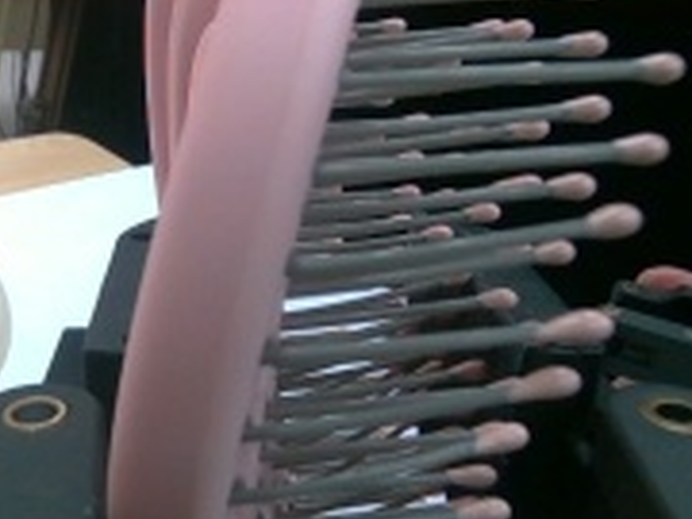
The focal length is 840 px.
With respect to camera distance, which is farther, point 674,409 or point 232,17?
point 674,409

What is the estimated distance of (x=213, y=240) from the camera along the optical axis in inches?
2.27

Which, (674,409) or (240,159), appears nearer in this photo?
(240,159)

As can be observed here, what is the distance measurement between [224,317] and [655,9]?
112.7cm

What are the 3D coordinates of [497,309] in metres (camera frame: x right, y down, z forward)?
(0.015, 0.005, 0.089)

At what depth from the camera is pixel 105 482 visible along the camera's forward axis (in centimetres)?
6.7

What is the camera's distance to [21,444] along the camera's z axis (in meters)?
0.068

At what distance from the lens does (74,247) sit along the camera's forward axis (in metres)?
0.463

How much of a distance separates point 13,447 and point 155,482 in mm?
15

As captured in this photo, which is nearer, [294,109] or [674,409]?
[294,109]

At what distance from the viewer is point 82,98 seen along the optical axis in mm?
1485

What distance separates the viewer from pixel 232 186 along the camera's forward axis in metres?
0.057

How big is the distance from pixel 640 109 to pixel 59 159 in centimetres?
77.6

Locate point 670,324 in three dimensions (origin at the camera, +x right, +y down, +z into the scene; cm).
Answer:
(10.0, 2.1, 27.9)

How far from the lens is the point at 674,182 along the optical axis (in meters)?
1.115

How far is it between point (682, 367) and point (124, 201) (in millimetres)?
369

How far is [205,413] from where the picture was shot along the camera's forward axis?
0.197ft
